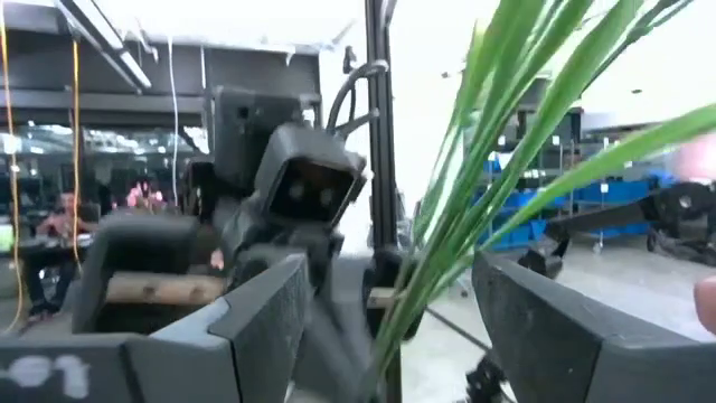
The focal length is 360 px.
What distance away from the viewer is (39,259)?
11.492 ft

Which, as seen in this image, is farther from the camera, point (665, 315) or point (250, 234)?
point (665, 315)

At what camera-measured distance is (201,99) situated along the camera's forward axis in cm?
462.1

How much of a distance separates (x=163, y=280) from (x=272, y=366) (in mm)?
113

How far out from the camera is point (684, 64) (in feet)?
15.055

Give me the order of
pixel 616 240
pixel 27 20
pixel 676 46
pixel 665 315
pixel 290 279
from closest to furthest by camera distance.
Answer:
pixel 290 279 < pixel 665 315 < pixel 27 20 < pixel 676 46 < pixel 616 240

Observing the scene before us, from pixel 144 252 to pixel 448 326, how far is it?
341.7 centimetres

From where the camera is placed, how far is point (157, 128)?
4396 millimetres

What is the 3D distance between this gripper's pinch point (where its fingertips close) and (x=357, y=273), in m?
0.087

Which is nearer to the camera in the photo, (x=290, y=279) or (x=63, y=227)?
(x=290, y=279)

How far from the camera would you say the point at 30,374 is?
0.035 m

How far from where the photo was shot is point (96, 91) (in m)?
4.193

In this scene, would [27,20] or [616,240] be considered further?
[616,240]

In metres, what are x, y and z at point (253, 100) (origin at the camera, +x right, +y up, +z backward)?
(-0.069, 0.067, -0.232)

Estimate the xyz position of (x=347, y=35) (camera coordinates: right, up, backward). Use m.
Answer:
(-0.176, 2.314, -4.927)

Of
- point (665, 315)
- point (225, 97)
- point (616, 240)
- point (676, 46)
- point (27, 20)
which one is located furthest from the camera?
point (616, 240)

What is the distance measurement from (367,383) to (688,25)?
21.032 ft

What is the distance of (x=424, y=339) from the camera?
3054mm

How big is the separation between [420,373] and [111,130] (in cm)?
426.8

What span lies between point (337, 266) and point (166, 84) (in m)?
5.114

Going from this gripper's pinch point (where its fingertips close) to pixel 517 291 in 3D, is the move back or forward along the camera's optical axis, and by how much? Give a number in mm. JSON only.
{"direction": "back", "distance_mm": 28}

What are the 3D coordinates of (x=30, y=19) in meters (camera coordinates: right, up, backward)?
(-3.623, 2.038, -3.957)

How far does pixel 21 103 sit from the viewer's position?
12.917 ft

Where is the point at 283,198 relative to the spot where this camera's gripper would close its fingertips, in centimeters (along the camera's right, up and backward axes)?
(-5.1, 2.2, -8.6)

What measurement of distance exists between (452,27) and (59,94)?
179.12 inches

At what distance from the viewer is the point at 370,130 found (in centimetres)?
64.8

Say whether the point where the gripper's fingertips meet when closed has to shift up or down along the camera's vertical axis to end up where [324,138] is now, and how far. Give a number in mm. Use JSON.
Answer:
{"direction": "up", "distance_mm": 57}
